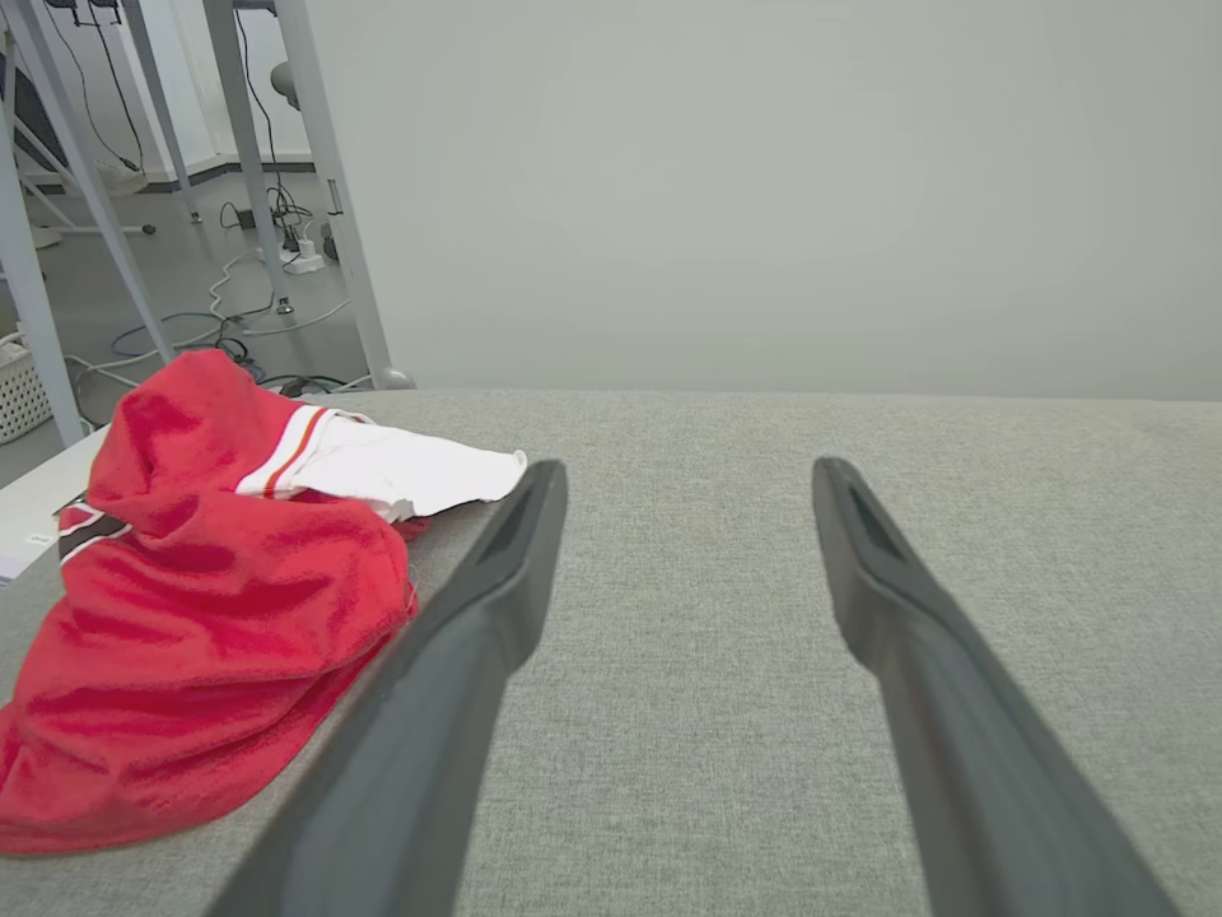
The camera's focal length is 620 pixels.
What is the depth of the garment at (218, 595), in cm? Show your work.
Real size ≈ 19.3 cm
Edges: (78, 851), (321, 409)
Size in the image = √((321 − 78)² + (851 − 409)²) = 504 px
Distance from the camera = focal length × real size / size in the image = 620 × 19.3 / 504 = 23.7 cm
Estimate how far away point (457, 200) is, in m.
0.617
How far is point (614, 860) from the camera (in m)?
0.199
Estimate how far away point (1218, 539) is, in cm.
32.1
